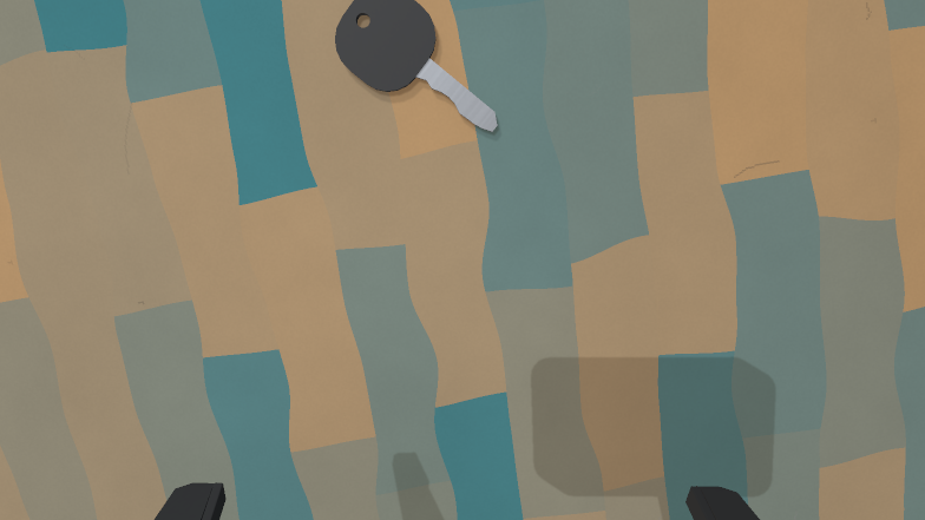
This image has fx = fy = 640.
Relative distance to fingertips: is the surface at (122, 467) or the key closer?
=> the key
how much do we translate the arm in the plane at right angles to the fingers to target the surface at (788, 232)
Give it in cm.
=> right 10.6 cm; up 0.2 cm
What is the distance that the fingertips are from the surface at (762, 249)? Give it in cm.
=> approx. 13.6 cm
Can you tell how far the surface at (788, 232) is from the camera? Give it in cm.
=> approx. 19.3 cm
